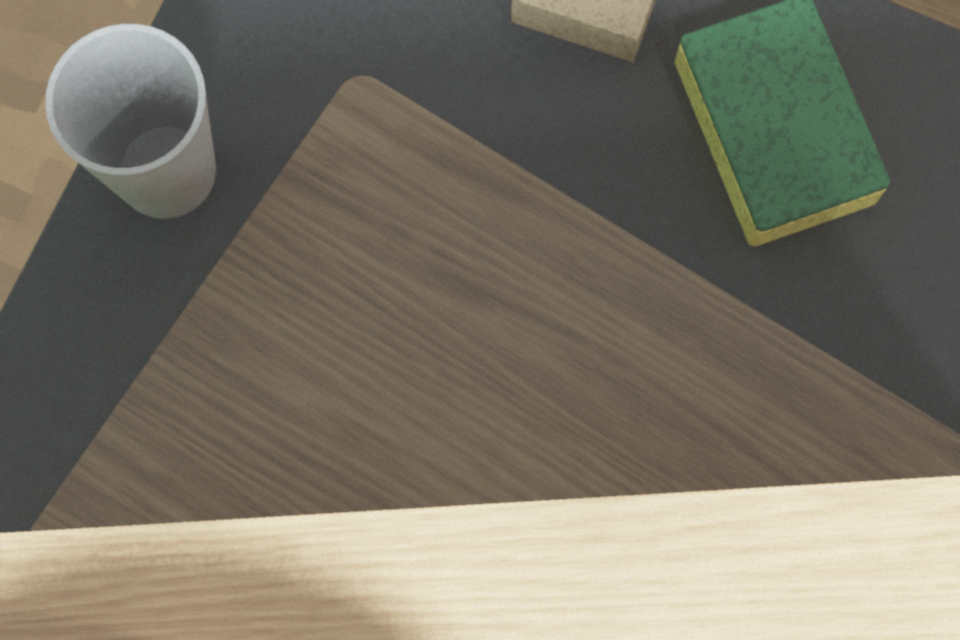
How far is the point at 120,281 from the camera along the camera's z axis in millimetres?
873

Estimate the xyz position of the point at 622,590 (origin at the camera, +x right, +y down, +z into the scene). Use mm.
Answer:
(35, 66, 429)

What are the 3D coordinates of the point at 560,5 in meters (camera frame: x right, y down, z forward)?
(0.040, -0.156, 0.873)

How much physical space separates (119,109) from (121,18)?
0.97 m

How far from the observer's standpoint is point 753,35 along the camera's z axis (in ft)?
2.84

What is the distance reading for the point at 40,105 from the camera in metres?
1.76

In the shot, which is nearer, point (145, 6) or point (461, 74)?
point (461, 74)

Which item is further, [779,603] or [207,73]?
[207,73]

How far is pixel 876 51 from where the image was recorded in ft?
2.95

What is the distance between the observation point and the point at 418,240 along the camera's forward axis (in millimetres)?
876

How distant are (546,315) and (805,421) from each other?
13.6cm

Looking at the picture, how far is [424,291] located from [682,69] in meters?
0.17

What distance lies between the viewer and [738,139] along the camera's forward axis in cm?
85.4

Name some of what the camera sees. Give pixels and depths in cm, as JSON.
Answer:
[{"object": "sponge", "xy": [780, 120], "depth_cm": 85.6}]

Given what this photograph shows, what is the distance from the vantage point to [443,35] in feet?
2.96

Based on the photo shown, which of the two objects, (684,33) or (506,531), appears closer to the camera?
(506,531)

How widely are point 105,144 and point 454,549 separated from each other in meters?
0.48

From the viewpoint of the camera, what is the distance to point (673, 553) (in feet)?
1.42
